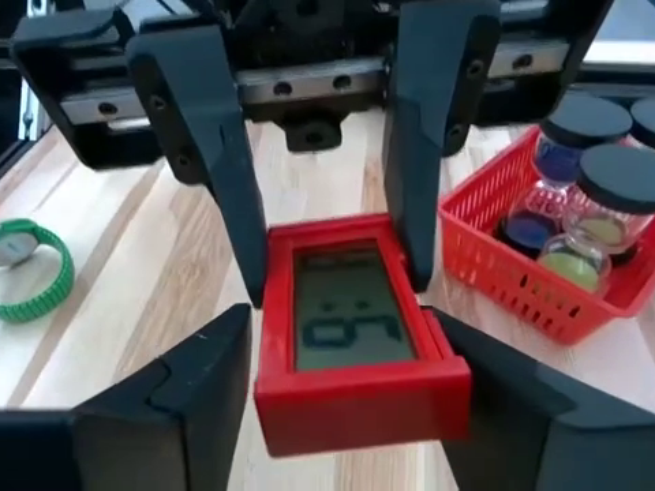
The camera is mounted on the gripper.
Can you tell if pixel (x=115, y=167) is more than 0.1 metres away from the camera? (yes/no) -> yes
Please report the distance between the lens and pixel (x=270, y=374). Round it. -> about 0.07 metres
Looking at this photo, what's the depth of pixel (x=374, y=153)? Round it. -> about 0.41 metres
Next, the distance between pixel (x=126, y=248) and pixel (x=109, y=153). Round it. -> about 0.17 metres
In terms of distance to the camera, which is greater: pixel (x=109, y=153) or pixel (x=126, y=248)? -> pixel (x=126, y=248)
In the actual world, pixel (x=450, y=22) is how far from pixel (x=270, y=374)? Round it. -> about 0.11 metres
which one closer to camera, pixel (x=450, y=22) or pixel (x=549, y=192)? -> pixel (x=450, y=22)
